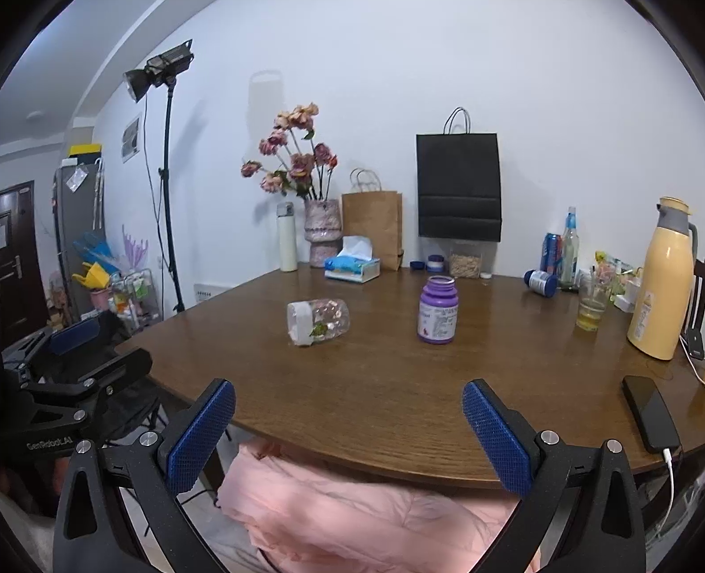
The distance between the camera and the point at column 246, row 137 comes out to 40.7 inches.
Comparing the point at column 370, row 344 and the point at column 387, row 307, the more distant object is the point at column 387, row 307.
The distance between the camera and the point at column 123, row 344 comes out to 15.8 inches.
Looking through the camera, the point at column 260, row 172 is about 41.6 inches away.
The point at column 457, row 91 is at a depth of 27.5 inches.
